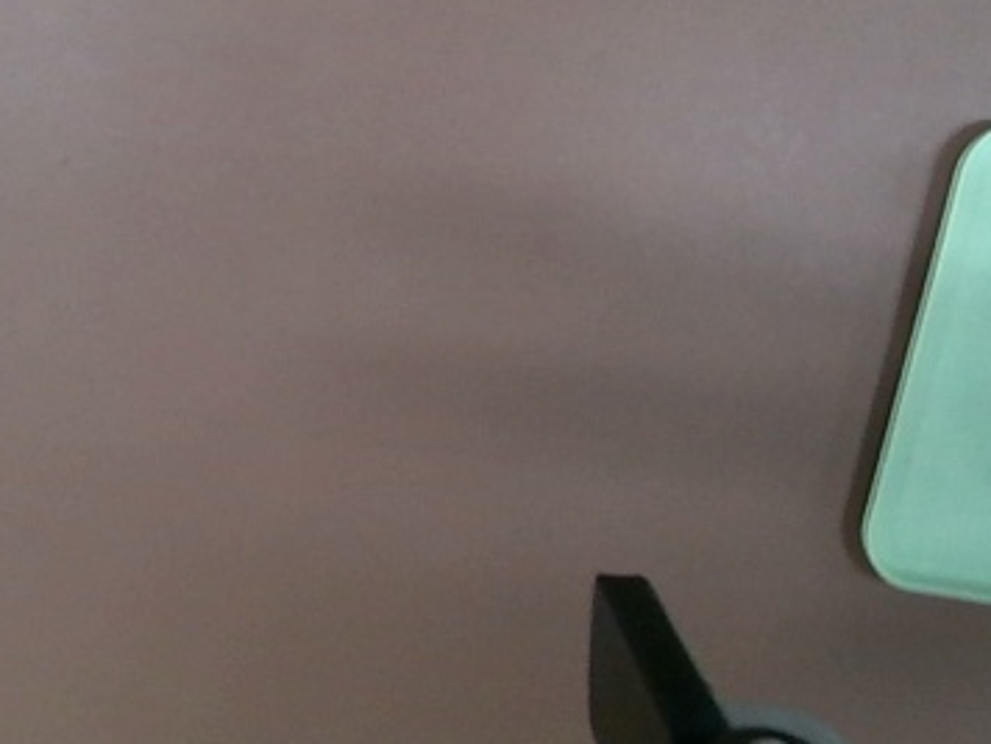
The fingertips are 392 millimetres off the tabletop.
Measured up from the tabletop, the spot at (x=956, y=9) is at 0 millimetres.
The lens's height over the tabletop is 549 millimetres.
